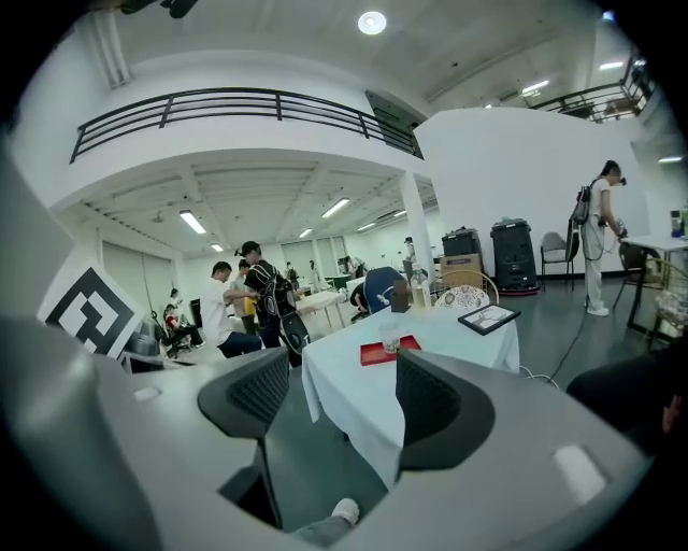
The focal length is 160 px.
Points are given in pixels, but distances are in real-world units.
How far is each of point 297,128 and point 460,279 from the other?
2974mm

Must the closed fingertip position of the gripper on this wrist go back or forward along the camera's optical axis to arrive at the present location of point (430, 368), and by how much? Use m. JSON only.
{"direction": "back", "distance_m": 0.051}

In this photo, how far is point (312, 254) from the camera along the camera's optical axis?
5.787 m

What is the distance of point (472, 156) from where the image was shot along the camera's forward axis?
2.076 m

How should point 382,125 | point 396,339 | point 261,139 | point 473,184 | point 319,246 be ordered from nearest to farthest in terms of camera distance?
point 396,339 → point 261,139 → point 473,184 → point 382,125 → point 319,246

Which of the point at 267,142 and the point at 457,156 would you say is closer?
the point at 267,142

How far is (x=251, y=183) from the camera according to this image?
7.464 feet

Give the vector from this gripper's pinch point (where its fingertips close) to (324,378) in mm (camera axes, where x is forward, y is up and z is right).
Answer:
(352, -285, -51)

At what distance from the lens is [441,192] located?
2803 millimetres

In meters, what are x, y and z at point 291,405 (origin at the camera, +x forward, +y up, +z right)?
(1.035, -1.049, -0.397)

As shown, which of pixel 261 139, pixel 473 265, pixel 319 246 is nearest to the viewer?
pixel 261 139

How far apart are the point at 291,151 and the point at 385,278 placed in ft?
5.696

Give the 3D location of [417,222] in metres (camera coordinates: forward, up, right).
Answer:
(2.638, 0.861, 1.313)

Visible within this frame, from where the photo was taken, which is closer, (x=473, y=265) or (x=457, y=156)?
(x=473, y=265)

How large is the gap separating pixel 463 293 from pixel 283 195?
3.381 meters

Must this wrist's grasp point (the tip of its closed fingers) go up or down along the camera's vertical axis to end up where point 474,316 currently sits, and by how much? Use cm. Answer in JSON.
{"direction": "down", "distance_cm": 12.2}

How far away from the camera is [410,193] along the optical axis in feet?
8.604

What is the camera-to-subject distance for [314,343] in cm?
68.0

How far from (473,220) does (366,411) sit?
3338 mm

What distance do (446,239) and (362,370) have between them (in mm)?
2683

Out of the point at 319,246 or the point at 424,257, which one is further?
the point at 319,246

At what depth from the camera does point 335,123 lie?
2066mm

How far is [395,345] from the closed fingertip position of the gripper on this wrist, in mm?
451

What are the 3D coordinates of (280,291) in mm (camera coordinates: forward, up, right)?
(1607, -202, -643)

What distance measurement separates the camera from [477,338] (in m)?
0.410

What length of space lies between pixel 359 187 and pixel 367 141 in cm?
143.9

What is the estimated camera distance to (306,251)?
18.751 ft
